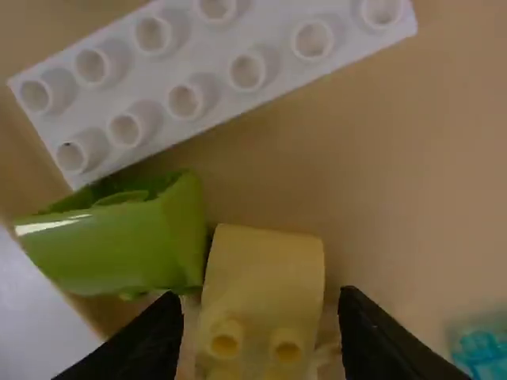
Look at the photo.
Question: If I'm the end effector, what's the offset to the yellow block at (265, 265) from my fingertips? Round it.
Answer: 0 cm to the right / 2 cm up / 1 cm back

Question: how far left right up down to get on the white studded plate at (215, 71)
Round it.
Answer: 1 cm to the left / 7 cm up

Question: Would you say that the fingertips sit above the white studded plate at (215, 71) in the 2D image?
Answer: no

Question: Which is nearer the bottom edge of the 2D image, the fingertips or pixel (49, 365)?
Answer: pixel (49, 365)

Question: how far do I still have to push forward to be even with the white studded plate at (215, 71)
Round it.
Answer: approx. 1 cm

